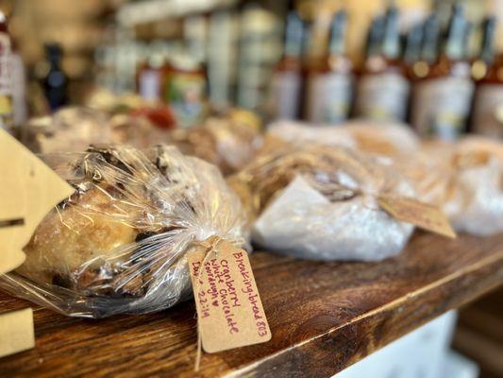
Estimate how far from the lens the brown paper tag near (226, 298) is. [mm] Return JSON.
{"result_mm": 548}
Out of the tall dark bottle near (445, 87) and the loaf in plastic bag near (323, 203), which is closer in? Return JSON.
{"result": "loaf in plastic bag"}
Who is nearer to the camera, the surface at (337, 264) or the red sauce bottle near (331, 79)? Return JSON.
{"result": "surface at (337, 264)"}
